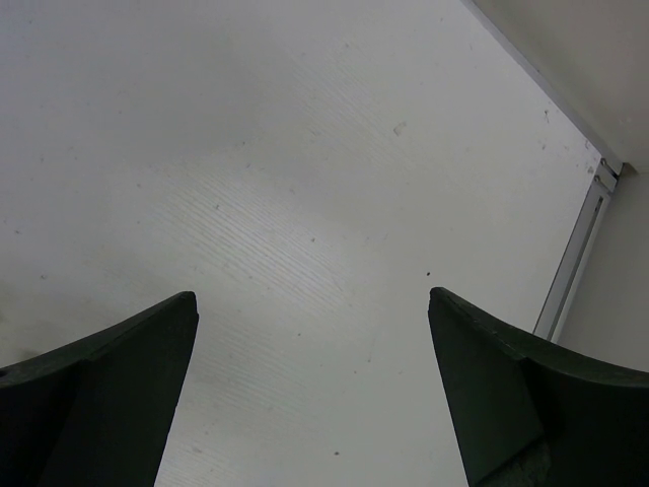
From the viewpoint of this photo, the spot at (x=189, y=284) is 12in away.
From the viewpoint of this photo, the spot at (x=199, y=240) is 13in away.
From the viewpoint of this photo, the spot at (x=368, y=31) is 15in away.
From the viewpoint of this photo, the spot at (x=186, y=388) is 12in away.
From the viewpoint of this photo, the spot at (x=244, y=465) is 13in away.
